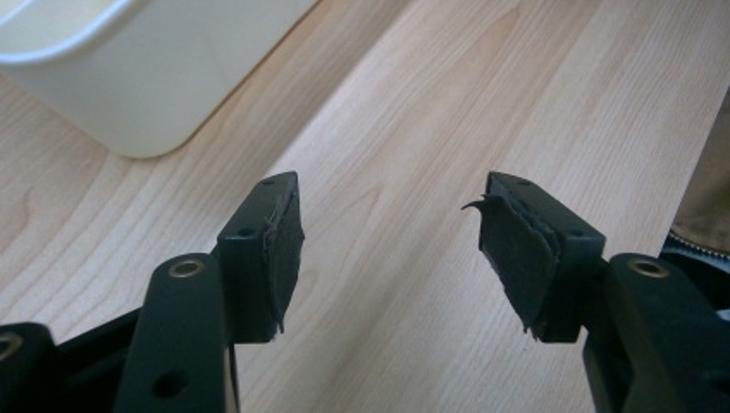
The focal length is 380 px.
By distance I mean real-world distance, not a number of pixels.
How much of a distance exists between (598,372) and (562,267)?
20mm

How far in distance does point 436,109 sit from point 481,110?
0.02 m

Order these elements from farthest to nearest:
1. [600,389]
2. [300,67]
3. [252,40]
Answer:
1. [300,67]
2. [252,40]
3. [600,389]

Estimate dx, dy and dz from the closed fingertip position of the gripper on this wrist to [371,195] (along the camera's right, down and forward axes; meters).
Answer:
(-0.007, -0.007, 0.066)

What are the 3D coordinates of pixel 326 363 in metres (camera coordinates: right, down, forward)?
(-0.016, 0.064, 0.152)

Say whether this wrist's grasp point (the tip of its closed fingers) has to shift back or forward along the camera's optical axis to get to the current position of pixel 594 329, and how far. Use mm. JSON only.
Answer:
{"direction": "back", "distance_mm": 38}

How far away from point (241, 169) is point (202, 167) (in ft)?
0.06

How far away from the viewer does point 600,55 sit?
0.21 metres

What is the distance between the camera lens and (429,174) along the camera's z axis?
0.598ft

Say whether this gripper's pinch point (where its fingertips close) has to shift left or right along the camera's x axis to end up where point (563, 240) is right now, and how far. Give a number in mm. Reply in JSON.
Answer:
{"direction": "right", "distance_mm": 29}

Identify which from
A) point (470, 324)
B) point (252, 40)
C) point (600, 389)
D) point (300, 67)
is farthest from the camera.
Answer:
point (300, 67)

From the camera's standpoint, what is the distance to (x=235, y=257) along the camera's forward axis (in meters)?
0.08

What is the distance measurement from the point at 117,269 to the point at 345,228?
10.1 centimetres

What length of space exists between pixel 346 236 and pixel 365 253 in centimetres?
1.2

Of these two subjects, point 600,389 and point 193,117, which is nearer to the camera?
point 600,389

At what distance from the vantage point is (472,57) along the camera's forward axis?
8.14 inches

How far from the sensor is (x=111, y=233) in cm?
16.8

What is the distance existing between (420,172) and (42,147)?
186mm

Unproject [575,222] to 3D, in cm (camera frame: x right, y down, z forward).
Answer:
(4.4, 0.3, 7.9)

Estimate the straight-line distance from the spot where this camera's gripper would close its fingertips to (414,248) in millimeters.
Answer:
62

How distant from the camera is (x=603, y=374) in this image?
0.220 feet

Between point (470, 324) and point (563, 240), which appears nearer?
point (563, 240)

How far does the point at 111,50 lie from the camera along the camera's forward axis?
11.9 cm

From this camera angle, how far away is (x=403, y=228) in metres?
0.17

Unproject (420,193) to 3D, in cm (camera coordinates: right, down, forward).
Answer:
(2.7, -0.6, 17.9)

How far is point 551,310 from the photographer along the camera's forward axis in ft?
0.26

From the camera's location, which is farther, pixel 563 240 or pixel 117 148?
pixel 117 148
